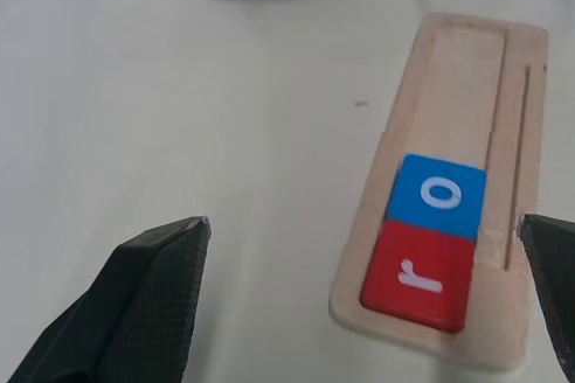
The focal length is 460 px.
How far from the camera would you say the wooden tray is? [centimetres] Tell me briefly.
In camera coordinates, the wooden tray has a depth of 18.8 cm.
Would the wooden tray make it through a 4.6 cm-wide passage? True or false?
False
